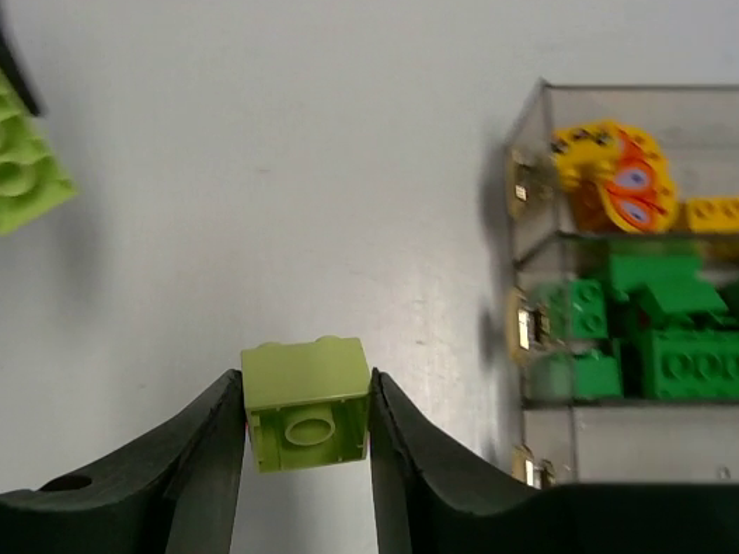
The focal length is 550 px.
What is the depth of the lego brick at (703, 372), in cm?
26.7
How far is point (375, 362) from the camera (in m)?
0.313
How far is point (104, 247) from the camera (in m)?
0.324
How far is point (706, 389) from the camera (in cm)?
26.7
